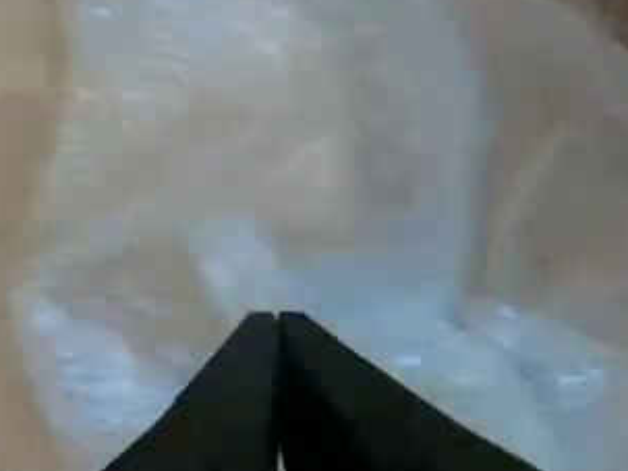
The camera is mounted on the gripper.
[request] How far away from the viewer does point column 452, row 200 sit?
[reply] Around 0.251 m
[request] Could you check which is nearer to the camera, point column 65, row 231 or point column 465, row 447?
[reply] Point column 465, row 447
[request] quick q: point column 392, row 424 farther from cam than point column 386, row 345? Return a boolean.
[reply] False
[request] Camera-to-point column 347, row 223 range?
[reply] Around 0.246 m
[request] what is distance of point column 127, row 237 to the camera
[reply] Around 0.235 m
